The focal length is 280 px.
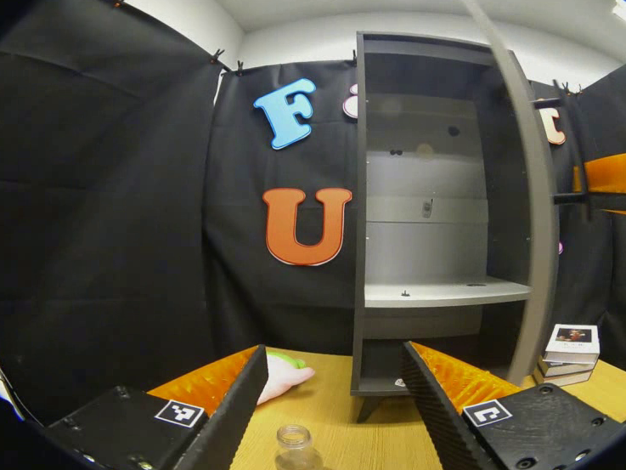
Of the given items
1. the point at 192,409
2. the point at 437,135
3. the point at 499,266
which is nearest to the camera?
the point at 192,409

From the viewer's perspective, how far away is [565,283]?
0.73m

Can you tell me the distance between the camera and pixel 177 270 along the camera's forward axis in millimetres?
847

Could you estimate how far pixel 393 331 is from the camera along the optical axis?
25.45 inches

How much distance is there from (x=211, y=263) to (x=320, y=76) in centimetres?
97.9

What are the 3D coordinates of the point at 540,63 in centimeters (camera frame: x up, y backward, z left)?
(138.6, -101.1, -156.4)

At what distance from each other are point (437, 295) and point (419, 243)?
10.61 inches

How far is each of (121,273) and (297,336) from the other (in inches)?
24.90

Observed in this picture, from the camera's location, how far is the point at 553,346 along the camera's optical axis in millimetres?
427

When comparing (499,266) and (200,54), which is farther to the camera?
(200,54)

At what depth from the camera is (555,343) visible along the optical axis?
0.43 metres

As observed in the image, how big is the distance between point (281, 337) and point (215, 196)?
2.046 feet

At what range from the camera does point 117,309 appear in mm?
657

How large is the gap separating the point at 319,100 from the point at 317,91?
0.06m

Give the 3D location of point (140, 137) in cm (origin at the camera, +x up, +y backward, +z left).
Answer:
(35.0, -70.8, 57.6)

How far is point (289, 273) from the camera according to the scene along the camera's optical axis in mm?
897

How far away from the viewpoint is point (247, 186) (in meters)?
0.96

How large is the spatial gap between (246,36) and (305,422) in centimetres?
269.3

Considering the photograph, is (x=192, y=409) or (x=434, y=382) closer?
(x=192, y=409)

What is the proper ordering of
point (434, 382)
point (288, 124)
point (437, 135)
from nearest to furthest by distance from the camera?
point (434, 382)
point (437, 135)
point (288, 124)

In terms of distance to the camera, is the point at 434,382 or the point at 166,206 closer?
the point at 434,382

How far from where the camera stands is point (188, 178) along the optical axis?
0.88 meters

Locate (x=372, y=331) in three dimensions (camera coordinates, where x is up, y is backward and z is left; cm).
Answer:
(-28.9, -65.7, -14.9)
